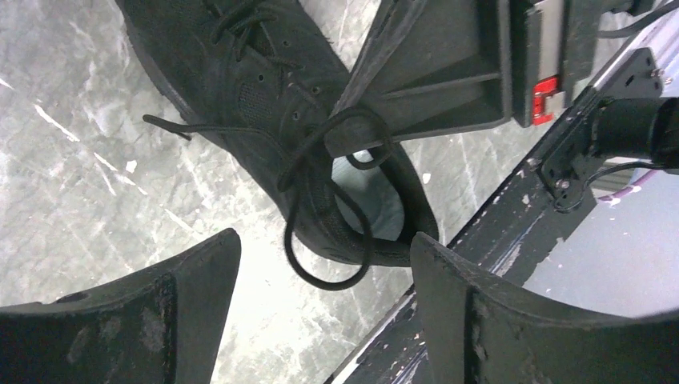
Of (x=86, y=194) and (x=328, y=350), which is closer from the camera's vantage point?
(x=86, y=194)

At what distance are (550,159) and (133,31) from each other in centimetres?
39.1

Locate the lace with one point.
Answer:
[327,285]

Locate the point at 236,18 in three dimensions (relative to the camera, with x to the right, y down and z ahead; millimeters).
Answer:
(-53, -91, 178)

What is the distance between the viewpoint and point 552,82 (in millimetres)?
122

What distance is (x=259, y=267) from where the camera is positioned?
0.287 meters

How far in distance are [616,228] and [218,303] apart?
0.520m

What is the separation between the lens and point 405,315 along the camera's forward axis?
1.158 feet

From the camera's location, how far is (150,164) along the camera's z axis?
243 mm

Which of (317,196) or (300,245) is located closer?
(317,196)

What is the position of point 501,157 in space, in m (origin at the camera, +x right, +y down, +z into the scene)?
(0.169, -0.038, 0.356)

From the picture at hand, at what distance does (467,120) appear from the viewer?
0.479 feet

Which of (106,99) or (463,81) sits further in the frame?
(106,99)

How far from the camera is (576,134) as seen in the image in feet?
1.230

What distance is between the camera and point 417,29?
0.127m

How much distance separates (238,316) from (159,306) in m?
0.224

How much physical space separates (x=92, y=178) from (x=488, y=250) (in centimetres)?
36.7

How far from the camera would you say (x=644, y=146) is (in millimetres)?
335
